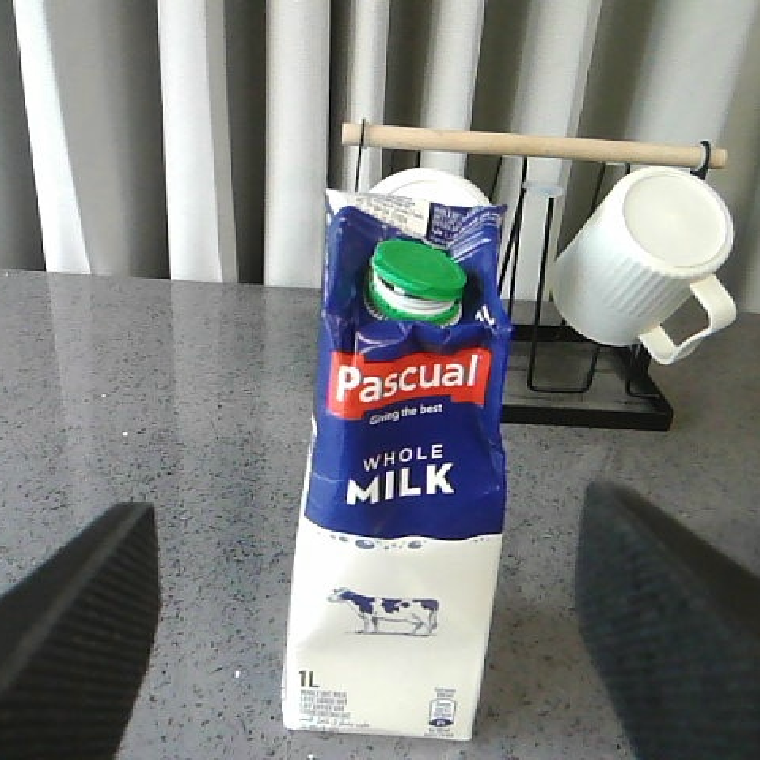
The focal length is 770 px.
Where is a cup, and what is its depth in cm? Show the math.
Location: (656, 241)
Edge pixels: (603, 343), (718, 196)
Size in the image = √((718 - 603)² + (343 - 196)²) = 187 px
True size ≈ 11.4 cm
Distance = focal length · true size / size in the image = 770 · 11.4 / 187 = 46.9 cm
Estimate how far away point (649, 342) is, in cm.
50.4
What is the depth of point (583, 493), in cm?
46.7
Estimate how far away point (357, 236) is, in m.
0.245
